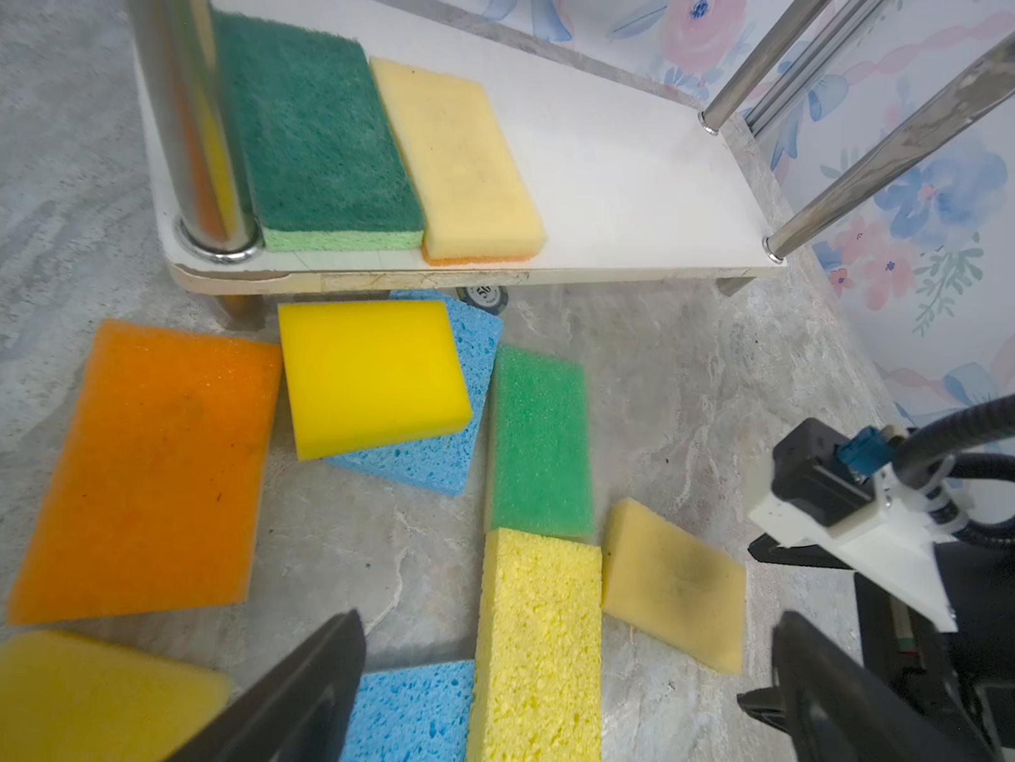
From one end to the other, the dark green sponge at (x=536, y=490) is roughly 113 mm.
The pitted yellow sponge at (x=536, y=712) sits 215 mm from the camera.
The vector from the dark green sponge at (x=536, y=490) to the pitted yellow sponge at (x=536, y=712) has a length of 106 mm.
